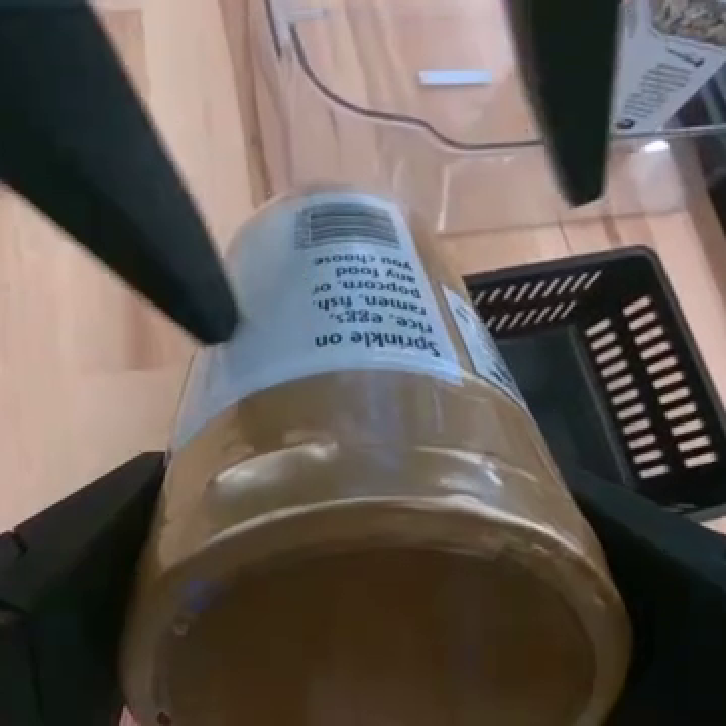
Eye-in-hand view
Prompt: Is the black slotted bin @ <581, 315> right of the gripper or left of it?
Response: The answer is right.

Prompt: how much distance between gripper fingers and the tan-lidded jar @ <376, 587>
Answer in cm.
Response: Something like 4.3 cm.

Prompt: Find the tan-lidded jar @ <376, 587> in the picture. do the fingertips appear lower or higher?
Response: The fingertips are higher in the picture.

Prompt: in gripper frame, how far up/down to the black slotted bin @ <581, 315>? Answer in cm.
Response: Go 2.9 cm down.

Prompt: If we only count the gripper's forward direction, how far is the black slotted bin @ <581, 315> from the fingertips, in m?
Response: Roughly 0.198 m.

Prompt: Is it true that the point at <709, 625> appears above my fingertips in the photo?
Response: No.

